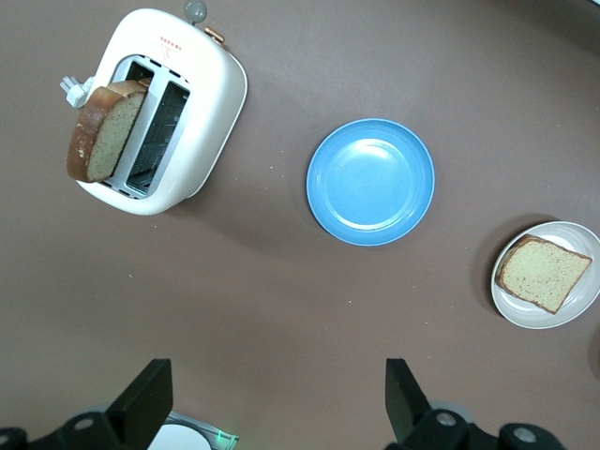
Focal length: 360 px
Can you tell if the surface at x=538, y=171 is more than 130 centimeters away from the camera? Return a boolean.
False
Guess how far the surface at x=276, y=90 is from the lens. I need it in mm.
543 millimeters.
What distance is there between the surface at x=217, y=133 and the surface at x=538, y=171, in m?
0.509 meters.
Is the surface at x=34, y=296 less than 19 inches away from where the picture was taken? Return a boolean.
False
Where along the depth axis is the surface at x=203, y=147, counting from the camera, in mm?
423 millimeters.
